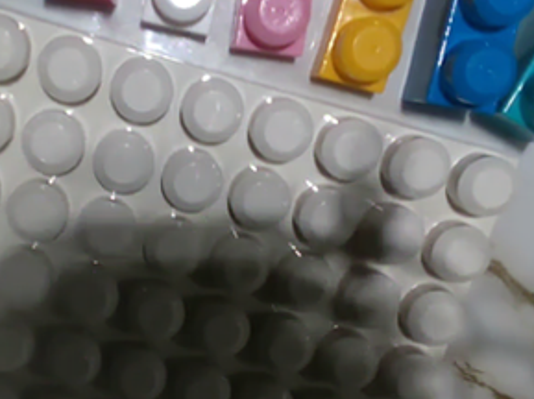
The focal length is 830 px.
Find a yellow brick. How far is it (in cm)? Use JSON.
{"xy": [359, 56], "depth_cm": 36.0}
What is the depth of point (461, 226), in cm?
38.2
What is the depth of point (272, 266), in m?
0.390
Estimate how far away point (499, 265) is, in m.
0.422
